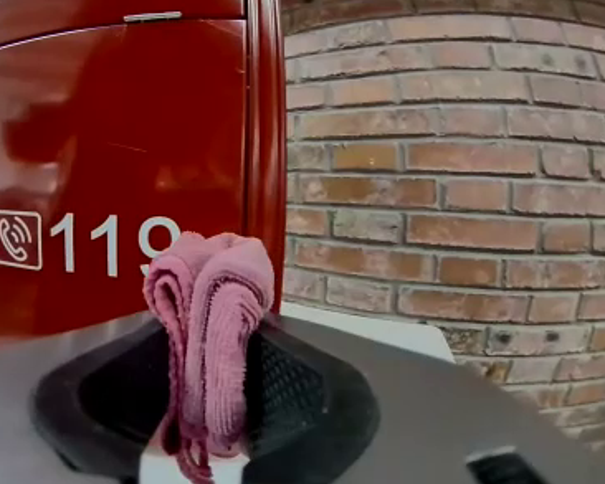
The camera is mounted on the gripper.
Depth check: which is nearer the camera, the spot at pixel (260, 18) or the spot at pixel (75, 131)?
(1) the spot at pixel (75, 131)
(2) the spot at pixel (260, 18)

(1) the spot at pixel (75, 131)

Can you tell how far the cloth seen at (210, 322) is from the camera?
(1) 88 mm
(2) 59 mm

(1) 88 mm

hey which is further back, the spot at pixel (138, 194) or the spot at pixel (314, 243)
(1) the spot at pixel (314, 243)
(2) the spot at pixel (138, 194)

(1) the spot at pixel (314, 243)

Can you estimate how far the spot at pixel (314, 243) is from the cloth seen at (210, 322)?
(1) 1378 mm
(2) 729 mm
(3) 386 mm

(3) 386 mm

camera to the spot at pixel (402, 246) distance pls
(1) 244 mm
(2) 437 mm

(2) 437 mm

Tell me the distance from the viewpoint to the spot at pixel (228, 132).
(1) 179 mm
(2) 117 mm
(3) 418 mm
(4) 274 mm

(2) 117 mm

